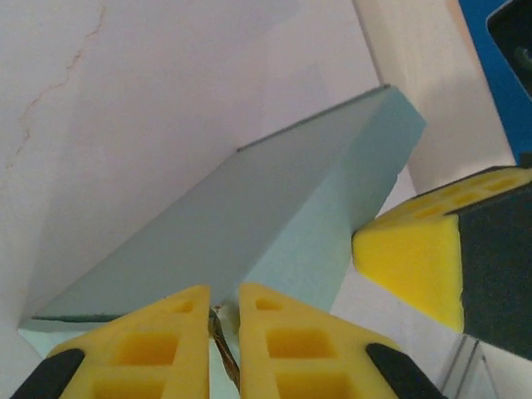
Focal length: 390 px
Operator: Is the gripper going to be short of the paper box located at (296, 193) even after moving 3cm in the direction it points? Yes or no?
Robot: Yes
Operator: Do you need to move left to be aligned with the paper box located at (296, 193)? Yes or no?
Robot: No
